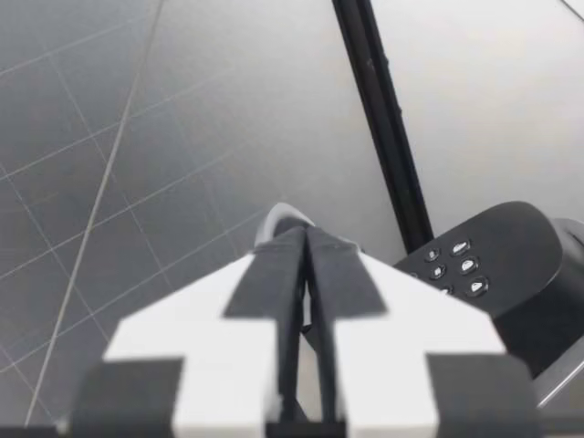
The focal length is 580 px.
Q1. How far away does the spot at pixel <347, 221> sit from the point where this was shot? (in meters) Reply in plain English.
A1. It's 0.463 metres away.

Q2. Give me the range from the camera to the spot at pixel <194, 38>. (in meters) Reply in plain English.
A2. The camera is 0.363 metres from the spot at pixel <194, 38>.

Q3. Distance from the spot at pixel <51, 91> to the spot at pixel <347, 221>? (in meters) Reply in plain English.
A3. It comes to 0.236 metres.

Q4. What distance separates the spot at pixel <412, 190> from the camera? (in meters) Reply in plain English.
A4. Looks like 0.471 metres.

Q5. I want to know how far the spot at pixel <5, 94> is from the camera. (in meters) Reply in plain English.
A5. Approximately 0.305 metres.

